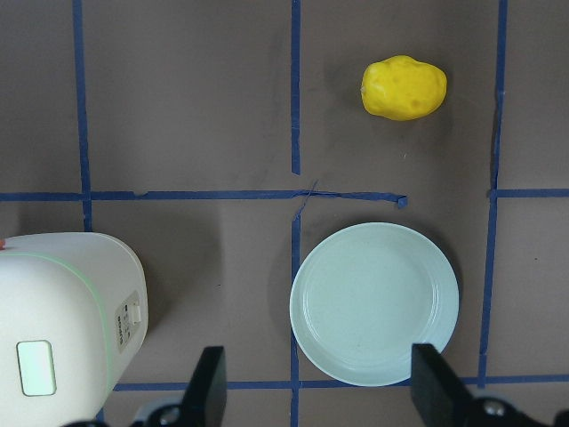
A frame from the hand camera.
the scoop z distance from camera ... scoop not found
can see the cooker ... true
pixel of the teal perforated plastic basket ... not found
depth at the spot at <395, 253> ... 496 millimetres
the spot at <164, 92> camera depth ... 475 millimetres
